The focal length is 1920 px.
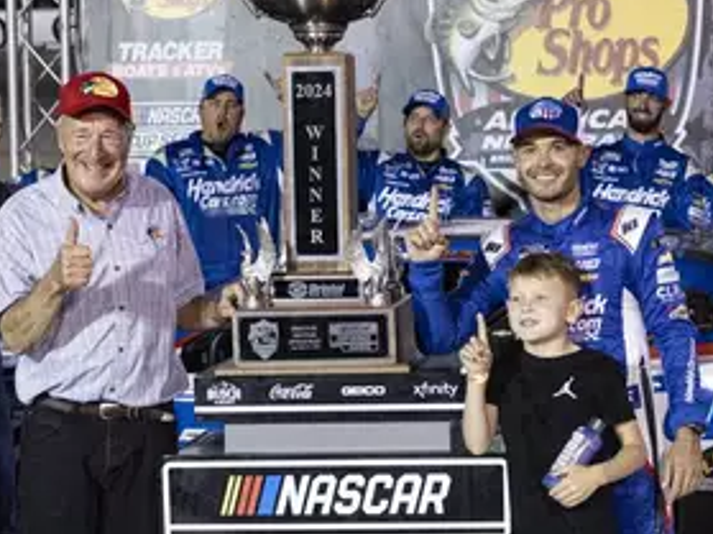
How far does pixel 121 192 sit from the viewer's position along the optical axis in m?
5.04

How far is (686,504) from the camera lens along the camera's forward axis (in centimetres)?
559

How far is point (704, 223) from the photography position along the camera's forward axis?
29.5ft

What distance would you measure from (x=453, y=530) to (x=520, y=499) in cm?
22

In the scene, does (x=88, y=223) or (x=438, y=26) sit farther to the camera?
(x=438, y=26)

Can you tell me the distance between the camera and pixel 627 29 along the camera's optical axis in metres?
10.0

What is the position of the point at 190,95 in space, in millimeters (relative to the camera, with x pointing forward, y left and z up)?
(10341, 891, 918)

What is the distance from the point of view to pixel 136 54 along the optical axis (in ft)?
34.0

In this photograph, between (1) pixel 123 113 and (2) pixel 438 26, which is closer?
(1) pixel 123 113

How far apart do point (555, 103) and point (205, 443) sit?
128 cm

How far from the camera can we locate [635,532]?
4.62m

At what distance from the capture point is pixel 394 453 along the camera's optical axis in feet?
15.6

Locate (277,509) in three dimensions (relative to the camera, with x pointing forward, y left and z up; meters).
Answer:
(4.78, 0.20, -0.61)

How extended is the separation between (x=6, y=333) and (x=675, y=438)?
65.5 inches

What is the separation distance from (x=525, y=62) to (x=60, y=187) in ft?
17.8

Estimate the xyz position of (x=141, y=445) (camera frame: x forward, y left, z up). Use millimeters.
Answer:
(4974, 557, -464)

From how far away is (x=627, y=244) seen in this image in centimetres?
471

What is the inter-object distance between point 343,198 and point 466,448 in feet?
3.01

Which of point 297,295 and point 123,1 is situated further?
point 123,1

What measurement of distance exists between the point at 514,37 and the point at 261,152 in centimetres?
163

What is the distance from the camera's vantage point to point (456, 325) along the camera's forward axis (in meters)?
4.96
